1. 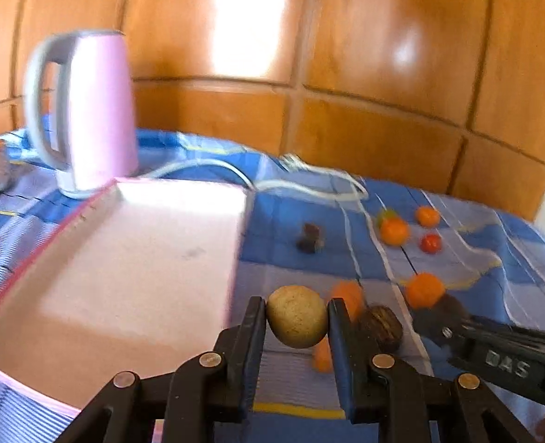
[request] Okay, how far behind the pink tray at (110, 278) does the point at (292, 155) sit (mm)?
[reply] 323 millimeters
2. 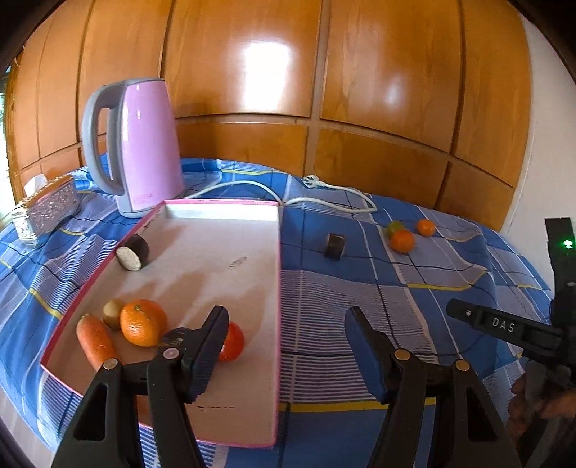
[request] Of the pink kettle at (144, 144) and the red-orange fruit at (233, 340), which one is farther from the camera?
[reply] the pink kettle
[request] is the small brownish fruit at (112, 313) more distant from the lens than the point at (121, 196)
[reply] no
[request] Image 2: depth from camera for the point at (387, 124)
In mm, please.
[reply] 419 millimeters
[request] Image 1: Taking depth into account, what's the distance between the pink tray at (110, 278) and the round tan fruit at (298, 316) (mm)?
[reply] 197 millimeters
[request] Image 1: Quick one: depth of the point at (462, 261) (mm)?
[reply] 334 millimeters
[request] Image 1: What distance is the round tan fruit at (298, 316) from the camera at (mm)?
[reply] 107 millimeters
